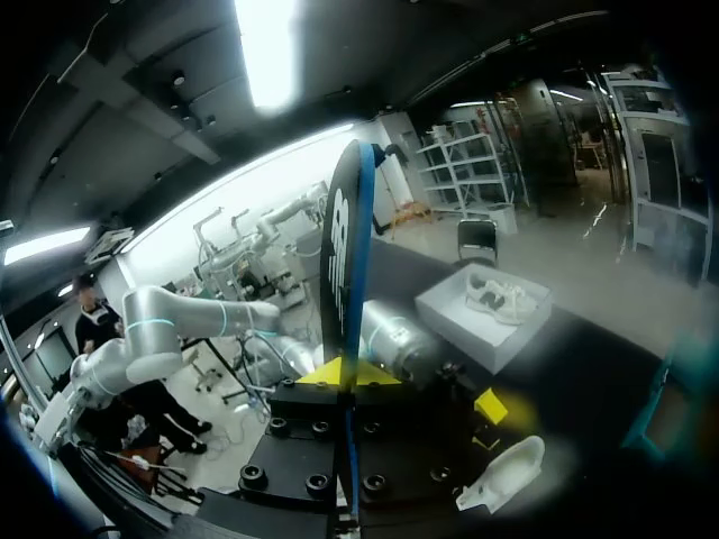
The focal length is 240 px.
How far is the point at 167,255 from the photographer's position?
3981 mm

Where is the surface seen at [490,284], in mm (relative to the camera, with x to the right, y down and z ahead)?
(447, 41, 674)

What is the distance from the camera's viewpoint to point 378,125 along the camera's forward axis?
449.5 cm

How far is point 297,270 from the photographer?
4289 millimetres

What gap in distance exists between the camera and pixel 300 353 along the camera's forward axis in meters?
0.54

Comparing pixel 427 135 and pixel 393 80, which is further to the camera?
pixel 427 135

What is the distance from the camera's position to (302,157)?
4.32 metres

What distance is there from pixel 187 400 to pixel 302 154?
4650 millimetres

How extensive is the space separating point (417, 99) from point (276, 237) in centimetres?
463.9

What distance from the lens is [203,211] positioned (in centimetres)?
406.4

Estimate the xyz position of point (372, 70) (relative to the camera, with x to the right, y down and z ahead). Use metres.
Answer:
(0.378, -3.715, 3.186)

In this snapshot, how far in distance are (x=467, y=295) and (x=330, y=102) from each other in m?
5.01

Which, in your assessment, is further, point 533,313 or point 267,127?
point 267,127

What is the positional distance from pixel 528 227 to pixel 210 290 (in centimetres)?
397.1

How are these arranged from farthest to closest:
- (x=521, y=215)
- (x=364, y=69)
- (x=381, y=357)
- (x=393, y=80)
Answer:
(x=393, y=80), (x=364, y=69), (x=521, y=215), (x=381, y=357)

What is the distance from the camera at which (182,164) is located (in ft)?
11.83

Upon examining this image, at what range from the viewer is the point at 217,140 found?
3514 millimetres

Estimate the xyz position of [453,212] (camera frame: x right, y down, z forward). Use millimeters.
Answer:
(2120, -1237, 4545)

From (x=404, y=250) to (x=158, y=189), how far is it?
514.5 cm

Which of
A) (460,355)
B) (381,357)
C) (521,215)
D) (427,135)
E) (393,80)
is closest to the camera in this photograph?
(381,357)

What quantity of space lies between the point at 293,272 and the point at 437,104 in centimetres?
466.7

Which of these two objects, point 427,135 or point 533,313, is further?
point 427,135

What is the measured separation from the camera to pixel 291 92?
315.8 centimetres
